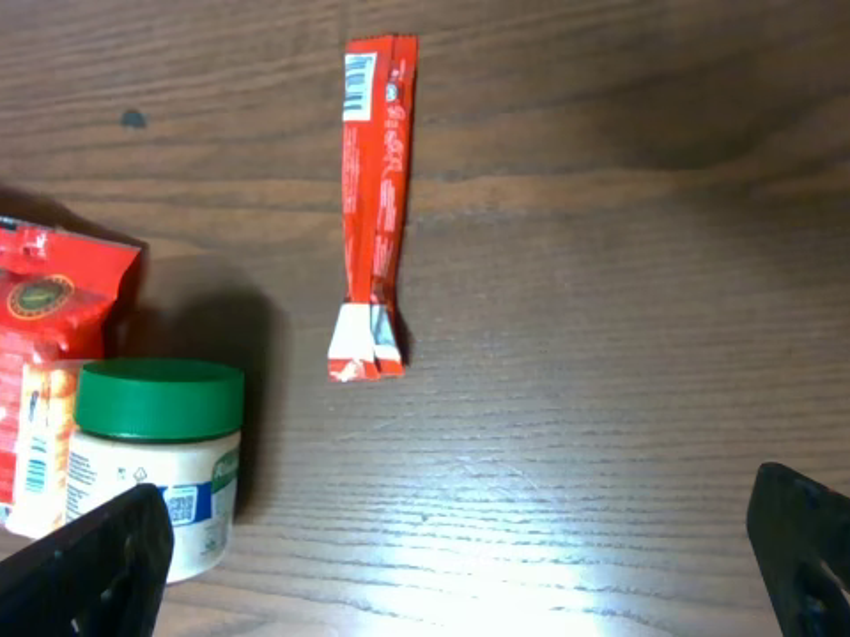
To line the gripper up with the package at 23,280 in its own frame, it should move 0.209 meters left and 0.029 meters down.
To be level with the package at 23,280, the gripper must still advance 0.189 meters.
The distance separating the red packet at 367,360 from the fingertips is 0.157 meters.
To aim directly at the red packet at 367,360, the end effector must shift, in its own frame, down.
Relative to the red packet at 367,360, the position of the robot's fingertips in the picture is lower.
